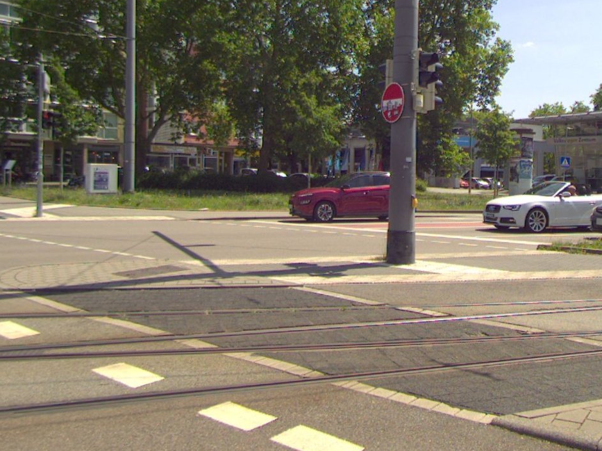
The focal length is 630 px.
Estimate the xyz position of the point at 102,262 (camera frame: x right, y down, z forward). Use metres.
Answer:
(-2.58, 0.46, 8.83)

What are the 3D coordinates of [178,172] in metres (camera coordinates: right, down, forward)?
(-7.64, -3.33, 41.30)

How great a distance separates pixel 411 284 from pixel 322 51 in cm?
3488

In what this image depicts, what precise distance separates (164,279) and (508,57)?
118 feet

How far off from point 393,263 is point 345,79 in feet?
101

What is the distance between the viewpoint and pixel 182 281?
25.8ft

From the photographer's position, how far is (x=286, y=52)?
35.3 meters

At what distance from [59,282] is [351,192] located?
42.7 feet

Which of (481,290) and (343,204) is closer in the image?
(481,290)

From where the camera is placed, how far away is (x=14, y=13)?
40824 mm

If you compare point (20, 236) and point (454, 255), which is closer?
point (454, 255)

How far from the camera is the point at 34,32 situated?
37.3 metres

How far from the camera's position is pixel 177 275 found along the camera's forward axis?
8.15m

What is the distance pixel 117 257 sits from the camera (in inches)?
366

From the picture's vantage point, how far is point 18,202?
22.4m

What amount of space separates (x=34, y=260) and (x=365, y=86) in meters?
36.0

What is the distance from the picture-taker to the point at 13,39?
41.3 m

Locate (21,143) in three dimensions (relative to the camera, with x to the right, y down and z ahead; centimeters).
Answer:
(-2182, -633, 5288)

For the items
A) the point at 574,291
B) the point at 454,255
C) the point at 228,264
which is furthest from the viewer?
the point at 454,255

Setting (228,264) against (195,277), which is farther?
(228,264)

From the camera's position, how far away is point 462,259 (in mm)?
9631

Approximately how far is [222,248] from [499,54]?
33127 mm

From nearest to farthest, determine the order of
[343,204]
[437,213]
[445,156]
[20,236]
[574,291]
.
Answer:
[574,291] → [20,236] → [343,204] → [437,213] → [445,156]
